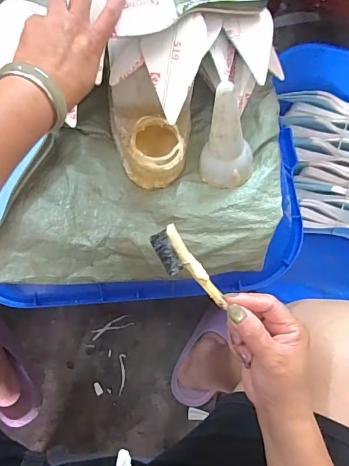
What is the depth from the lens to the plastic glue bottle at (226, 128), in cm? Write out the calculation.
Edge pixels: (226, 80), (226, 188)
Actual size parallel to the image plane ~ 13.1 cm
Apparent size = 188 - 80 = 108 px
Focal length ~ 390 px
Distance = focal length * actual size / apparent size = 390 * 13.1 / 108 = 47.3 cm
